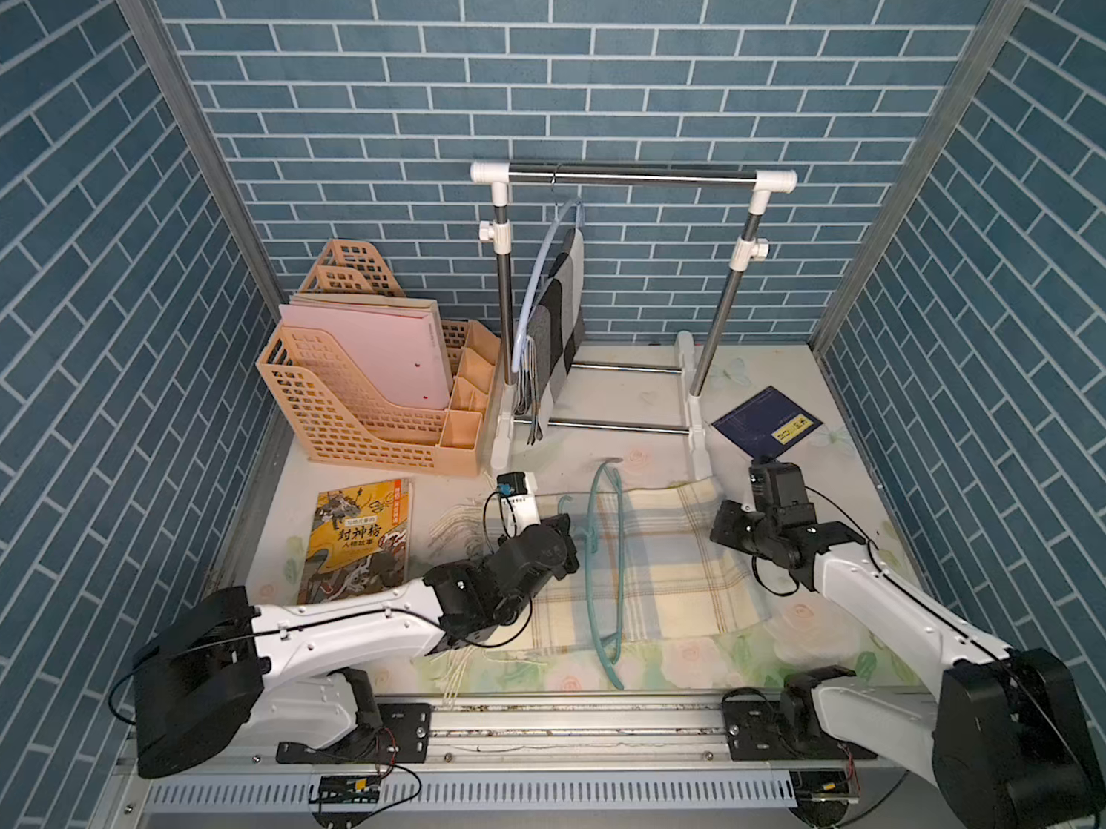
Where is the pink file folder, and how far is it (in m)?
(400, 357), 0.923 m
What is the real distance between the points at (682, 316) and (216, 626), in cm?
103.5
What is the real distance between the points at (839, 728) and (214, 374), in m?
1.051
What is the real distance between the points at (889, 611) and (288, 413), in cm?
87.2
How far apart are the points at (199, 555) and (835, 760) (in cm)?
100.8
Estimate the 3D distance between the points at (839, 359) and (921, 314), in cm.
27.0
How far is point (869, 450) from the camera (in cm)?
111.0
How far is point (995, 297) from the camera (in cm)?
79.3
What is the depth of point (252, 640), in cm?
44.4
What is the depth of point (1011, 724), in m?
0.410
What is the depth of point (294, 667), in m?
0.447
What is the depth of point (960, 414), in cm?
86.1
